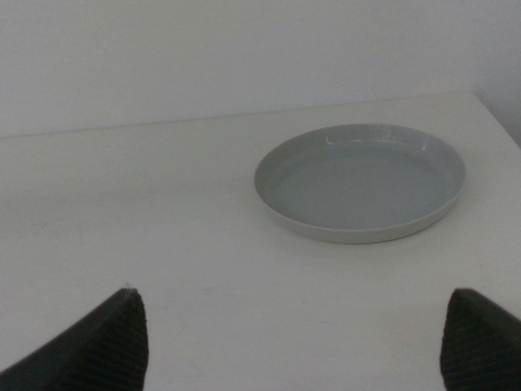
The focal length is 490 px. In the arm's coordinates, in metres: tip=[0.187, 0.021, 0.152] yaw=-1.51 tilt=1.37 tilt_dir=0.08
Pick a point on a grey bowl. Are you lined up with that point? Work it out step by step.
Grey bowl: at (360, 179)
Spot straight below the gripper: below the picture
Gap right in the picture ~ 0.064 m
Gap up in the picture ~ 0.311 m
Picture right, in the arm's axes = (cos(yaw), sin(yaw)) = (cos(-1.51), sin(-1.51)) = (0.061, -0.998)
Picture up, in the arm's axes = (-sin(yaw), cos(yaw)) = (0.998, 0.061)
Move = gap right * picture right + gap up * picture up = 0.064 * (0.061, -0.998) + 0.311 * (0.998, 0.061) = (0.314, -0.045) m
Goal = tip + move = (0.187, 0.021) + (0.314, -0.045) = (0.501, -0.024) m
Distance to move = sqrt(0.314**2 + (-0.045)**2) = 0.317 m
Lined up (within 0.02 m)? 0.317 >= 0.02, so no
